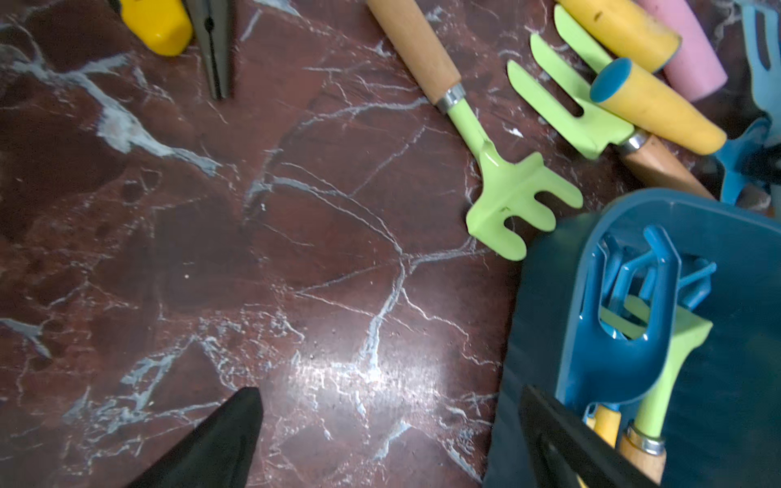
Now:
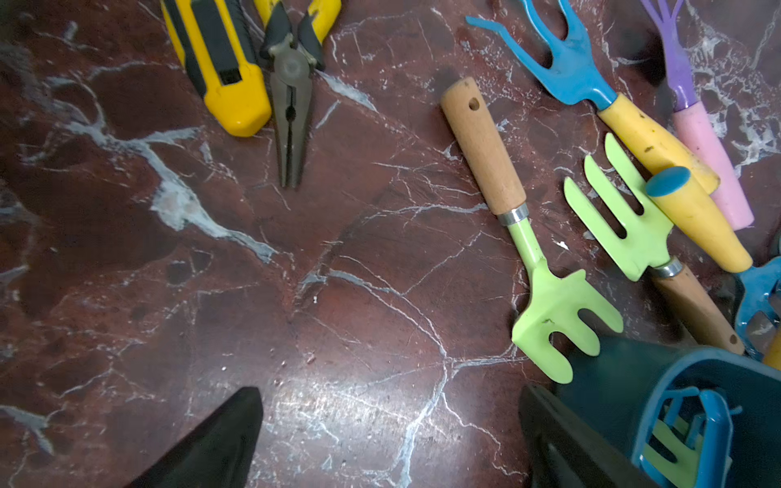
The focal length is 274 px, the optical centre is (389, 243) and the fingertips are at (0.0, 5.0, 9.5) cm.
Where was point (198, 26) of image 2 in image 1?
out of view
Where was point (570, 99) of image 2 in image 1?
out of view
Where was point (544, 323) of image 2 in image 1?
[501, 212]
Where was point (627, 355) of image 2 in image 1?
[584, 224]
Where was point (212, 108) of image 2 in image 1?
[130, 24]
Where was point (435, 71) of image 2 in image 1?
out of view
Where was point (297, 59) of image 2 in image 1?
out of view
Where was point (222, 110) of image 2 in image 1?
[139, 23]
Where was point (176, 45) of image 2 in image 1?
out of view
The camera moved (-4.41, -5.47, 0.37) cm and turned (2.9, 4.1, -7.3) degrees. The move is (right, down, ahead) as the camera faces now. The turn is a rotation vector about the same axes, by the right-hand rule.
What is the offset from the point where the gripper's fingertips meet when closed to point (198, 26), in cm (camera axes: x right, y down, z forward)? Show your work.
Same point in image 1: out of view, so can't triangulate
Depth ≈ 13.2 cm
Right of the camera ≈ -9.3 cm
Down from the camera ≈ -9.8 cm
Offset = (right, down, depth) - fingertips = (-9.3, -9.8, 13.2) - (0.0, 5.0, 9.5) = (-9.3, -14.8, 3.7) cm
Between the fingers? no
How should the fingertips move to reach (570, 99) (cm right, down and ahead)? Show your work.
Same point in image 1: out of view, so can't triangulate
Depth ≈ 19.4 cm
Right of the camera ≈ 12.8 cm
Down from the camera ≈ -9.6 cm
Offset = (right, down, depth) - fingertips = (12.8, -9.6, 19.4) - (0.0, 5.0, 9.5) = (12.8, -14.6, 9.9) cm
Between the fingers? no
